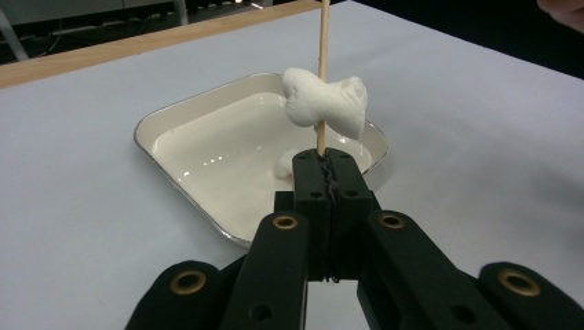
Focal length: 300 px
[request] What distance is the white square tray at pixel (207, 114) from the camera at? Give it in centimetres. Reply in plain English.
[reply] Along the camera's viewing axis, the white square tray at pixel (207, 114) is 26.4 cm out.
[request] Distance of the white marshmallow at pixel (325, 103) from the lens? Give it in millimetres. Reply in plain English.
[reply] The white marshmallow at pixel (325, 103) is at a depth of 112 mm.
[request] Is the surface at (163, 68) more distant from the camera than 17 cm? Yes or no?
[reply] yes
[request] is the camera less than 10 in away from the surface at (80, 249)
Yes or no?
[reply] yes
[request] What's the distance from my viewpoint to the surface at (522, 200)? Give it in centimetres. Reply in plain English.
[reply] The surface at (522, 200) has a depth from the camera of 22.5 cm.
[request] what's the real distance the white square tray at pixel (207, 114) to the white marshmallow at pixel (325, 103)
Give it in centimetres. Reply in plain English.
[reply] The white marshmallow at pixel (325, 103) lies at a distance from the white square tray at pixel (207, 114) of about 17.7 cm.
